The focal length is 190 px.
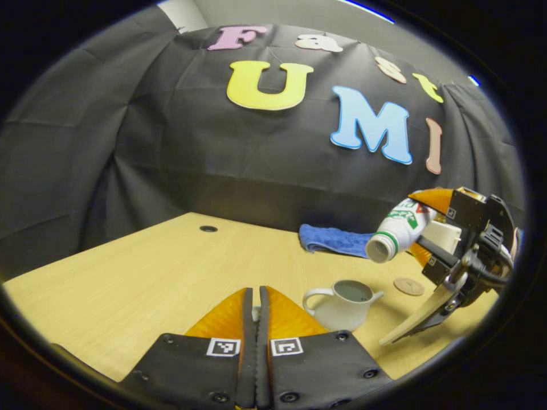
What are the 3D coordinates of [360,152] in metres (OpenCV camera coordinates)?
(0.366, -0.243, 0.653)

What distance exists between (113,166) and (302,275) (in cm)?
90.7

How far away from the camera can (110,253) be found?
9.74 inches

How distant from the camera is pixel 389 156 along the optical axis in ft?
2.104

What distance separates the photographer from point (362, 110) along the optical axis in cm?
63.7

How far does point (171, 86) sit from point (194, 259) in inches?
33.24

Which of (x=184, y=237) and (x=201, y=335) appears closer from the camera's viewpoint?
(x=201, y=335)

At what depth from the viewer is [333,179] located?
2.172ft

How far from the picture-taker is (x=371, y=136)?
64.2 centimetres

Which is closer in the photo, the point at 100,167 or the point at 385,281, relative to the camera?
the point at 385,281

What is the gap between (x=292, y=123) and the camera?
64.6 cm

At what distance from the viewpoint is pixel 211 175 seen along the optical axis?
657 millimetres

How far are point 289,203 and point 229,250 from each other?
13.31 inches

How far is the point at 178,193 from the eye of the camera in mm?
677

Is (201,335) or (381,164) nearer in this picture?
(201,335)

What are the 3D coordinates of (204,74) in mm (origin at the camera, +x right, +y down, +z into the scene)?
(-290, -697, 579)

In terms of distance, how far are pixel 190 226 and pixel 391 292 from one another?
634 mm
